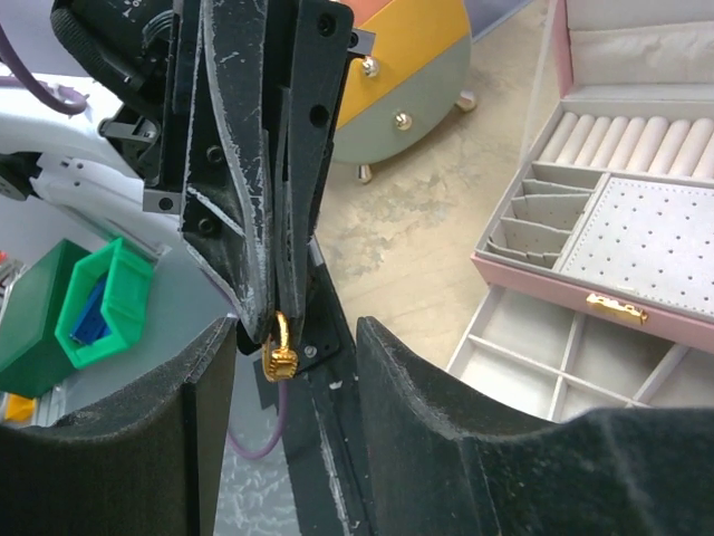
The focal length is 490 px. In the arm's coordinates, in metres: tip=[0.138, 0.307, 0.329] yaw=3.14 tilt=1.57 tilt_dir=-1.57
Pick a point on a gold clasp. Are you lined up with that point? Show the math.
Gold clasp: pixel (624, 312)
Going straight down, the gripper lands at: (294, 325)
Gap right in the image ≈ 0.100 m
Gap up in the image ≈ 0.099 m
Image right, in the arm's axes = (cos(yaw), sin(yaw)) = (cos(3.14), sin(3.14)) = (-1.000, 0.002)
Image up, in the arm's axes = (-sin(yaw), cos(yaw)) = (-0.002, -1.000)
Move = gap right × image right + gap up × image up = 0.100 × (-1.000, 0.002) + 0.099 × (-0.002, -1.000) = (-0.100, -0.099) m
Goal = tip + move = (0.138, 0.307) + (-0.100, -0.099) = (0.038, 0.208) m
Length of the move = √((-0.100)² + (-0.099)²) = 0.141 m
Lined up (within 0.02 m)? 0.141 ≥ 0.02, so no
